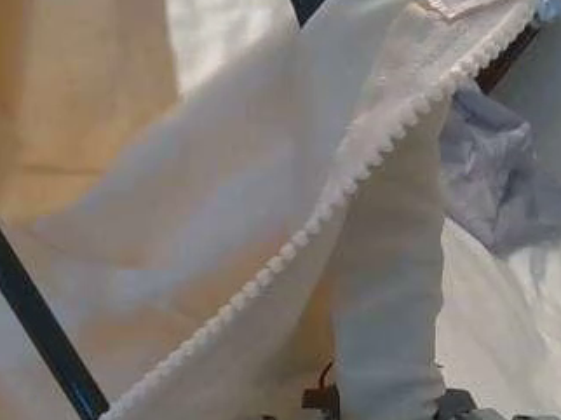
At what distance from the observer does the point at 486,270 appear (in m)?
0.799

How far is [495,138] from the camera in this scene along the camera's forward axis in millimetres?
981

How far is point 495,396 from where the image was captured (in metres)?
0.563

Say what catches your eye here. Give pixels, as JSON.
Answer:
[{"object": "shirt", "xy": [391, 349]}]

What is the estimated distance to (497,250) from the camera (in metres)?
0.878

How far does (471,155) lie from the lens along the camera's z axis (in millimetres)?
928
